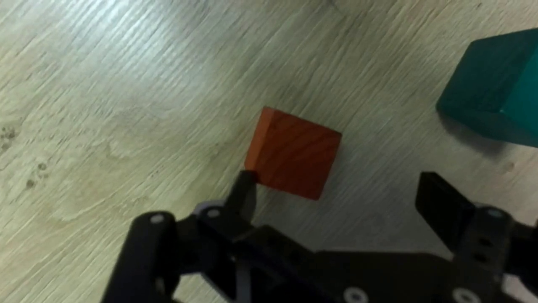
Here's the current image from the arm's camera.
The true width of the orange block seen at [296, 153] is 4 cm.
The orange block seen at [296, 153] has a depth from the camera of 16 cm.
